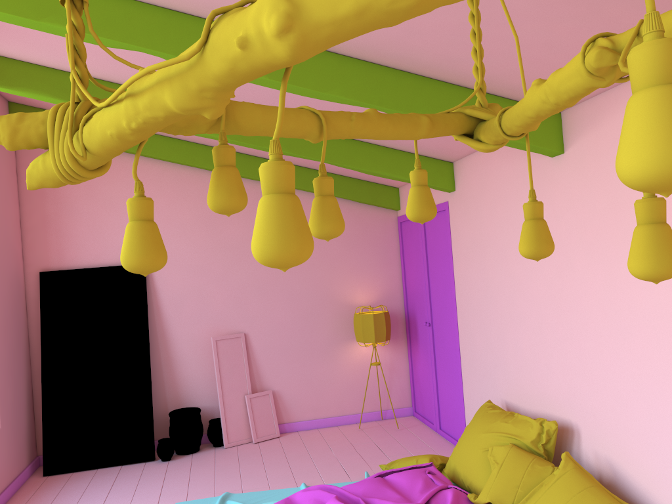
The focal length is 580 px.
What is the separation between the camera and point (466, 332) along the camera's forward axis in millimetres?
5692

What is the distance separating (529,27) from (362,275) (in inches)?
188

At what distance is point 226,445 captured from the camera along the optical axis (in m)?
6.72

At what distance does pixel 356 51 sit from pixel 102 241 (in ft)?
14.6

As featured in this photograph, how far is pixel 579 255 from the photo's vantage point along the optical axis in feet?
12.6

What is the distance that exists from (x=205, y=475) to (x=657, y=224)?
18.3 feet

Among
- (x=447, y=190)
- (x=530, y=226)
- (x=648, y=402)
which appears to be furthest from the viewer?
(x=447, y=190)

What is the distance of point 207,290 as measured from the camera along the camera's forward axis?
23.1 ft

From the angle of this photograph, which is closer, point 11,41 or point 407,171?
point 11,41

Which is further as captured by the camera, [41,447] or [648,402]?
[41,447]

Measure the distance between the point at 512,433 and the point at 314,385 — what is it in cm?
347

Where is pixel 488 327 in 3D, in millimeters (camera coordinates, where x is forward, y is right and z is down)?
(5227, 1370, 614)

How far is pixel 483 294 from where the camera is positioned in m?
5.27

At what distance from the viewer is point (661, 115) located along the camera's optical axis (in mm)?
641

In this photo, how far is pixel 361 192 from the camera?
24.0ft

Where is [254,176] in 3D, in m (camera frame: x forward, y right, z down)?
(7.05, -0.98, -0.99)

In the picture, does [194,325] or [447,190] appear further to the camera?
[194,325]

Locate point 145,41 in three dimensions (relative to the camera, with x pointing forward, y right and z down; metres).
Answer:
(3.39, -1.11, -1.27)

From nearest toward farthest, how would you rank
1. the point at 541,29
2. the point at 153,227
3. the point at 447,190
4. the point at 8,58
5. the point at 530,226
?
the point at 153,227 < the point at 530,226 < the point at 541,29 < the point at 8,58 < the point at 447,190

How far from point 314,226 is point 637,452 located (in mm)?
2896

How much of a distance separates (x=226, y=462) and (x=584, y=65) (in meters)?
5.91

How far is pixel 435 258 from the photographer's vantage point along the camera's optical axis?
6.41 m

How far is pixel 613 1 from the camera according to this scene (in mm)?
2557
